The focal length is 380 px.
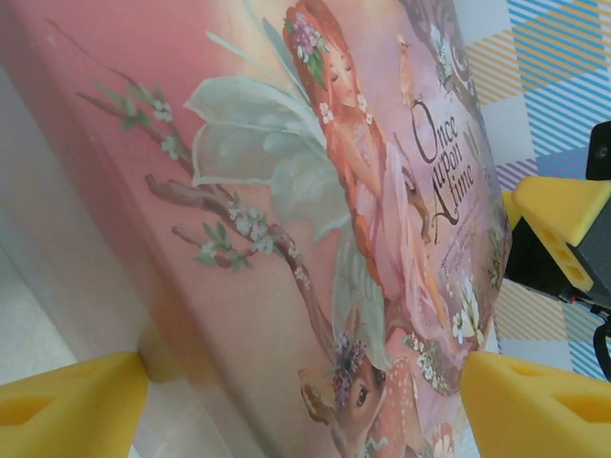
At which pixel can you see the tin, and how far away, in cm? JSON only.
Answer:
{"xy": [285, 191], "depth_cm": 8.2}

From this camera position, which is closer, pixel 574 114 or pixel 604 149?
pixel 604 149

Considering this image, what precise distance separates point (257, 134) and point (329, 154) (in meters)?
0.03

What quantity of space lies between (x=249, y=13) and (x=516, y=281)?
278mm

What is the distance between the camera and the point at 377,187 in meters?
0.12

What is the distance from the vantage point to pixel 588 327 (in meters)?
0.50

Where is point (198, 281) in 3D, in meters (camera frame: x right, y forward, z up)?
(-0.017, 0.064, -0.009)

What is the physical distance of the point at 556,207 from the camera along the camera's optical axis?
0.18 meters

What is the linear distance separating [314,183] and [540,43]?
0.54m

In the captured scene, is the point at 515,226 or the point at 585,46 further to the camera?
the point at 585,46

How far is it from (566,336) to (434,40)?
20.45 inches

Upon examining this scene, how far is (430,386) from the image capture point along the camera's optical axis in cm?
13.0

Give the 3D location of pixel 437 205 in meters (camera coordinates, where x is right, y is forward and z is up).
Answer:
(0.058, 0.157, 0.010)

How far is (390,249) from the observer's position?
0.12m

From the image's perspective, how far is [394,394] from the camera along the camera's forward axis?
0.359ft

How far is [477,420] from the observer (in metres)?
0.09

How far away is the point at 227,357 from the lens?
2.61 inches

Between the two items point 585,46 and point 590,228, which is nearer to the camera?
point 590,228
